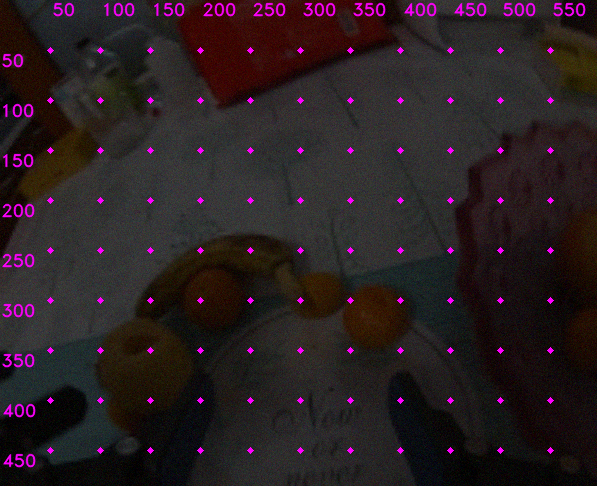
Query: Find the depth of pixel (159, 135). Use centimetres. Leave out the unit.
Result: 48.4
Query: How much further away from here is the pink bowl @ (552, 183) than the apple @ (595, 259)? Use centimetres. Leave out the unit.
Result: 6.0
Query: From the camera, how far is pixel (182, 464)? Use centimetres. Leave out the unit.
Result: 7.6
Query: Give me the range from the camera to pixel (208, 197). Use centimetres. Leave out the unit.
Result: 35.3
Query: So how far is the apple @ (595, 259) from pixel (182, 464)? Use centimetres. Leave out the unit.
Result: 22.8
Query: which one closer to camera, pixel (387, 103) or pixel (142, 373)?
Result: pixel (142, 373)
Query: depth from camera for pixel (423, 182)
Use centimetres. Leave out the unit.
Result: 28.8
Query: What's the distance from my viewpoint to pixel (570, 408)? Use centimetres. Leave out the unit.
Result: 12.6
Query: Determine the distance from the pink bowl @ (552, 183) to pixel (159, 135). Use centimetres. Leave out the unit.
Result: 50.5
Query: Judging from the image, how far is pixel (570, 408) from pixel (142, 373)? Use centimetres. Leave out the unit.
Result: 25.4
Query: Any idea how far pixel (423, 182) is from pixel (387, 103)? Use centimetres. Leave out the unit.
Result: 14.1
